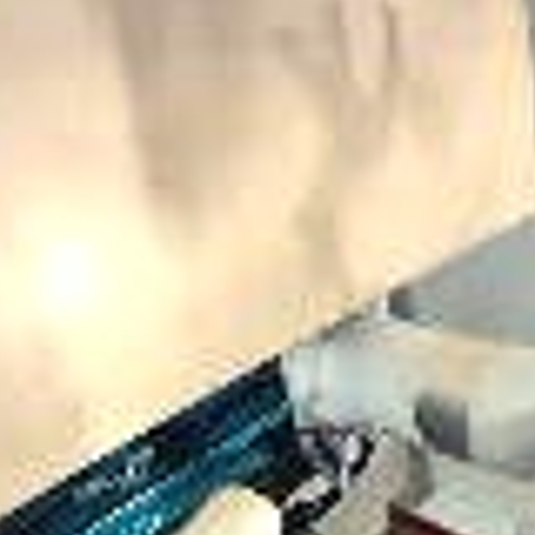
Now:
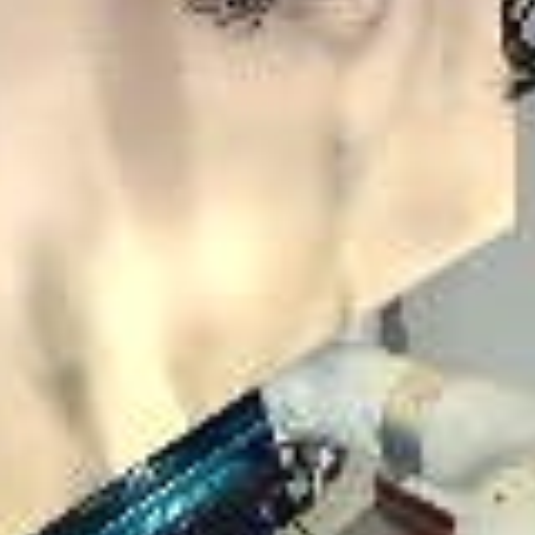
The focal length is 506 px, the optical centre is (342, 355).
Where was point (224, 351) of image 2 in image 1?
[238, 313]
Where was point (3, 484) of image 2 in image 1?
out of view
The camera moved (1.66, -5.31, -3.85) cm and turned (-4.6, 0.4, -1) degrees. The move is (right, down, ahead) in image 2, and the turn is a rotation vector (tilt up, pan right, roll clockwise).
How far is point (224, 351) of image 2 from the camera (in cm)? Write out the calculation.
In image 1: (238, 313)
Lens distortion: small
Corrected for the turn = (238, 313) rotated by (4.6, -0.4, 1) degrees = (234, 270)
Disparity in y = 270 - 351 = -81 px
Pixels from centre = 270 - 355 = -85 px
Depth = (focal length * move down - pixels from centre * move ahead) / disparity = (506 * (-5.31) - (-85) * (-3.85)) / (-81) = (-2686.86 - 327.25) / (-81) = -3014.11 / (-81) = 37.2 cm
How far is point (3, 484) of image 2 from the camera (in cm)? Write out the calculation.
In image 1: out of view, so can't triangulate
Depth: about 26.8 cm
